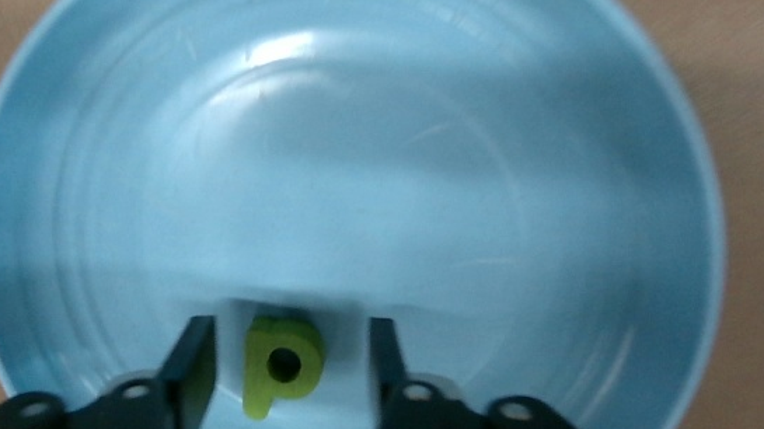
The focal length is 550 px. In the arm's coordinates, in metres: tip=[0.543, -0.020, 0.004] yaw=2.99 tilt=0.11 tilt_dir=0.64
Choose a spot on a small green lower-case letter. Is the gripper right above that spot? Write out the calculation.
Small green lower-case letter: at (283, 348)
Where the gripper would land: (290, 364)
Offset right in the image ≈ -0.003 m
Offset up in the image ≈ 0.005 m
Image right, in the arm's axes = (cos(yaw), sin(yaw)) = (cos(2.99), sin(2.99)) = (-0.989, 0.151)
Image up, in the arm's axes = (-sin(yaw), cos(yaw)) = (-0.151, -0.989)
Move = offset right * image right + offset up * image up = -0.003 * (-0.989, 0.151) + 0.005 * (-0.151, -0.989) = (0.002, -0.005) m
Target = tip + move = (0.543, -0.020) + (0.002, -0.005) = (0.545, -0.025) m
Length of the move = sqrt(0.002^2 + (-0.005)^2) = 0.005 m
Lined up (within 0.02 m)? 0.005 < 0.02, so yes
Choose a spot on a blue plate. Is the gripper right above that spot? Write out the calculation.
Blue plate: at (345, 105)
Where the gripper would land: (290, 364)
Offset right in the image ≈ 0.017 m
Offset up in the image ≈ 0.079 m
Image right, in the arm's axes = (cos(yaw), sin(yaw)) = (cos(2.99), sin(2.99)) = (-0.989, 0.151)
Image up, in the arm's axes = (-sin(yaw), cos(yaw)) = (-0.151, -0.989)
Move = offset right * image right + offset up * image up = 0.017 * (-0.989, 0.151) + 0.079 * (-0.151, -0.989) = (-0.029, -0.076) m
Target = tip + move = (0.543, -0.020) + (-0.029, -0.076) = (0.514, -0.096) m
Length of the move = sqrt((-0.029)^2 + (-0.076)^2) = 0.081 m
Lined up (within 0.02 m)? 0.081 >= 0.02, so no
